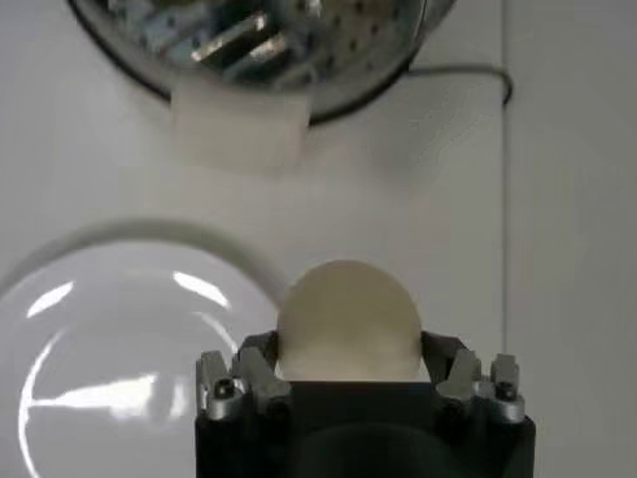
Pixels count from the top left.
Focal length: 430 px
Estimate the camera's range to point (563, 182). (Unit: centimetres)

I'd estimate 42.8cm.

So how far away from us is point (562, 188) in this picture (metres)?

It's roughly 0.429m from the lens.

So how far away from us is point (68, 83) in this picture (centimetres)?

Roughly 43.8cm.

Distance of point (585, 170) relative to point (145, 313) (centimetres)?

It comes to 45.0cm.

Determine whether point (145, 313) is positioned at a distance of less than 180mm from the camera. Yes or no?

no

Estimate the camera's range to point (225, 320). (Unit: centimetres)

Estimated at 43.2cm.

